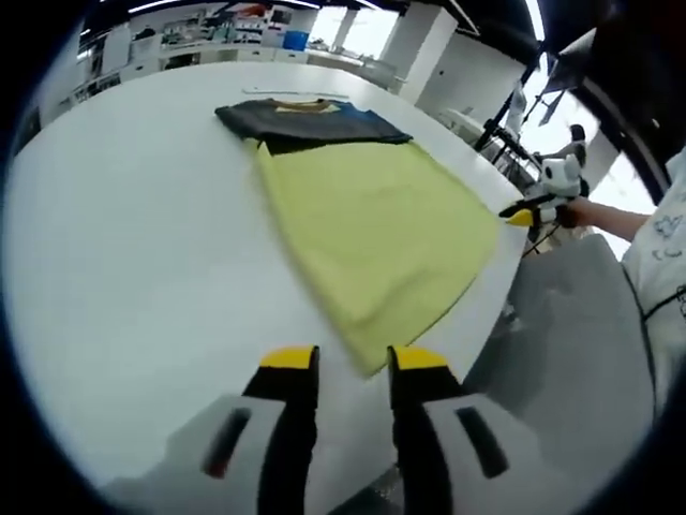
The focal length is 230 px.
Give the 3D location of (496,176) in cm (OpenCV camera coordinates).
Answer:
(46.7, -24.2, 59.0)

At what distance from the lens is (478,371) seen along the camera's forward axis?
15.9 centimetres

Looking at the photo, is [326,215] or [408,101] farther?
[408,101]

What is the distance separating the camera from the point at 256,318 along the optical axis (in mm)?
131

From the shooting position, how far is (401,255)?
0.204m

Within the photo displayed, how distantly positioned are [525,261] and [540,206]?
0.354 feet

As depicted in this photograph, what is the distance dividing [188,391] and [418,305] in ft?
0.588

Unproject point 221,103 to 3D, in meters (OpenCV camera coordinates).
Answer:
(-0.243, -0.276, 0.301)

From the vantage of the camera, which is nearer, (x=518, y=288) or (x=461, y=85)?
(x=518, y=288)

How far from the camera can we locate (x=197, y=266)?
5.30 inches

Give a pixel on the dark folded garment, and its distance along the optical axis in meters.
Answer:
[308, 119], 0.316 meters

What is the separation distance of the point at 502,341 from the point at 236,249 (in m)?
0.268

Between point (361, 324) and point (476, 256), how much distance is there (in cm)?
18.5

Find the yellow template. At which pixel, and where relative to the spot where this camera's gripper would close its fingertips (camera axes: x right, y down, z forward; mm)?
(375,231), offset (25, -70, 89)

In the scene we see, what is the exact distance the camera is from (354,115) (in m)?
0.397

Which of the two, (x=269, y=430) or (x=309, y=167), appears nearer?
(x=269, y=430)

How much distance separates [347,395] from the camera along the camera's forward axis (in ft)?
0.393

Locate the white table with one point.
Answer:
(118, 246)

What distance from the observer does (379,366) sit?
13.7 centimetres

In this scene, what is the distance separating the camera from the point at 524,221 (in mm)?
317
